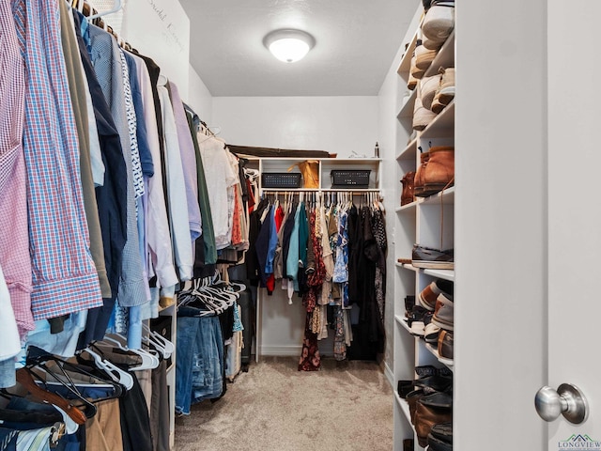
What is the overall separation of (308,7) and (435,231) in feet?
5.68

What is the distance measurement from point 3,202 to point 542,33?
1063 mm

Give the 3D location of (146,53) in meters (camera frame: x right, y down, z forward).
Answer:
(-0.65, -0.73, 1.55)

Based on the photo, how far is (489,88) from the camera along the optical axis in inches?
35.9

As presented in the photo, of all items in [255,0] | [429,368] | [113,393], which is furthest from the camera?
[255,0]

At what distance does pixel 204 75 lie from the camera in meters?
3.45

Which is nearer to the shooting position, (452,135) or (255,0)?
(452,135)

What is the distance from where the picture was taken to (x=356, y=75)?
338 cm

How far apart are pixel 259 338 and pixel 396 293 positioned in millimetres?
1969

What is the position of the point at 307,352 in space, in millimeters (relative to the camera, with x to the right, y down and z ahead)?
(63, 1147, 3309)

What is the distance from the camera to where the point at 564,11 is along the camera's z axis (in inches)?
21.7

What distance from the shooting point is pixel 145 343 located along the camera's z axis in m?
1.57

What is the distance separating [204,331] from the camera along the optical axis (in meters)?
2.22

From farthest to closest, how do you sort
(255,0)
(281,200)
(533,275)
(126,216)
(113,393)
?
(281,200)
(255,0)
(113,393)
(126,216)
(533,275)

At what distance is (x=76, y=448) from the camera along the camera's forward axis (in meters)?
0.94

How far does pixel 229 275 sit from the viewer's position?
3.64m

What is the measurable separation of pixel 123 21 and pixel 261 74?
6.94ft

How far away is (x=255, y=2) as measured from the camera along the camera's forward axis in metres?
2.38

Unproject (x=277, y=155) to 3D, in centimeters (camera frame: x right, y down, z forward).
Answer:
(-23, -69, 362)

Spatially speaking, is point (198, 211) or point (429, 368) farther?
point (429, 368)

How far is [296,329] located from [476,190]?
9.94ft

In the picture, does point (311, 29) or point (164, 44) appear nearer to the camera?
point (164, 44)

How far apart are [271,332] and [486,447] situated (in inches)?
118
